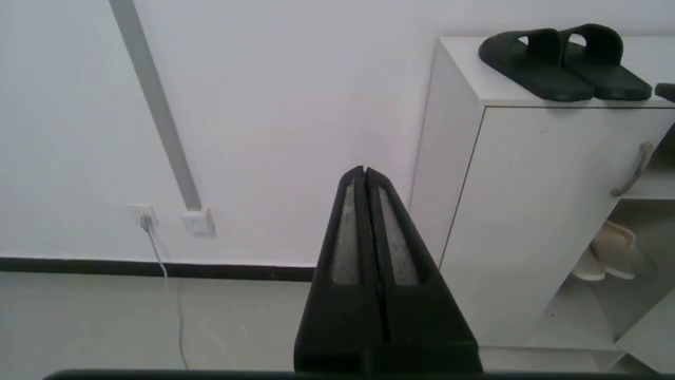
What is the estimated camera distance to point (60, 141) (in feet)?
2.20

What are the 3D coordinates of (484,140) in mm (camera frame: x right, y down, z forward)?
(168, -60, 379)

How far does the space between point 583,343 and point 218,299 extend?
0.84 meters

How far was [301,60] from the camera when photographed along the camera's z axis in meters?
0.57

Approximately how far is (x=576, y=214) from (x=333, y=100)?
410mm

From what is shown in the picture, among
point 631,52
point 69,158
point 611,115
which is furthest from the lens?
point 69,158

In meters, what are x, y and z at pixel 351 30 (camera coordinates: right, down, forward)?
(0.028, -0.260, 0.539)

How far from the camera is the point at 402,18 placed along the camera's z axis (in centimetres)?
52.9

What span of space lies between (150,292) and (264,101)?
61.4cm

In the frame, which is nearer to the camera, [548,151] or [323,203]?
[548,151]

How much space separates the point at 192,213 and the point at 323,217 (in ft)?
0.95

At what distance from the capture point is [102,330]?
0.82 m

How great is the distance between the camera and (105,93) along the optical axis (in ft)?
1.99

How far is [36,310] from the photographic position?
2.816 ft

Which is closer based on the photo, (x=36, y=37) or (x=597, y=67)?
(x=597, y=67)

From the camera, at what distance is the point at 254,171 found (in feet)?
2.31

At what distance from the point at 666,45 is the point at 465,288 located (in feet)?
1.57

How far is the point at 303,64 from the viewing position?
57.2 centimetres

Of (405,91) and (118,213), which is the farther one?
(118,213)

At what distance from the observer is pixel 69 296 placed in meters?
0.88

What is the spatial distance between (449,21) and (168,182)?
616 millimetres

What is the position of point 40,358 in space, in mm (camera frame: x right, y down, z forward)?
(-675, 378, 785)

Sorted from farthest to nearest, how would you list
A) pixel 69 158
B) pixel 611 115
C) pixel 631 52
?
pixel 69 158 > pixel 631 52 > pixel 611 115
